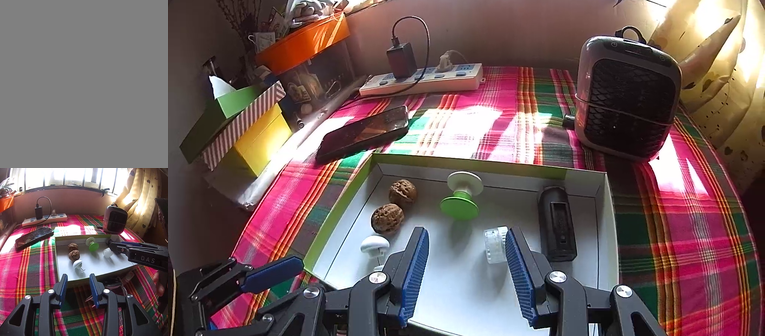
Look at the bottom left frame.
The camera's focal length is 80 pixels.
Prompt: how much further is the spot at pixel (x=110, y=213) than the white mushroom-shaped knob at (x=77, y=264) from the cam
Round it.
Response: It's 13 cm deeper.

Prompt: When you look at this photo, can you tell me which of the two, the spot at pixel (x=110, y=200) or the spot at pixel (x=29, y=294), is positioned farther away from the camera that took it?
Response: The spot at pixel (x=110, y=200), I'd say.

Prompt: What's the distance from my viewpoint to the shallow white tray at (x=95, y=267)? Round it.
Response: Depth: 21 cm.

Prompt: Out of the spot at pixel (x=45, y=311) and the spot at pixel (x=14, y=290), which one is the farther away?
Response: The spot at pixel (x=14, y=290) is further away.

